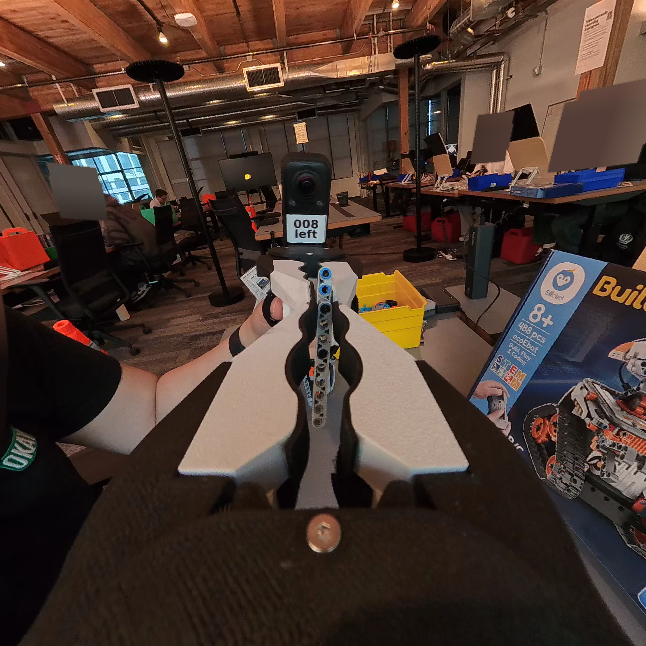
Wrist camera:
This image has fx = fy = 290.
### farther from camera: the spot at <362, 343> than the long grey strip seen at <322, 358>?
nope

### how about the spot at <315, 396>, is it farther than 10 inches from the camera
nope

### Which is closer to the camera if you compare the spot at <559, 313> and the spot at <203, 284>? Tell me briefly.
I'd say the spot at <559, 313>.

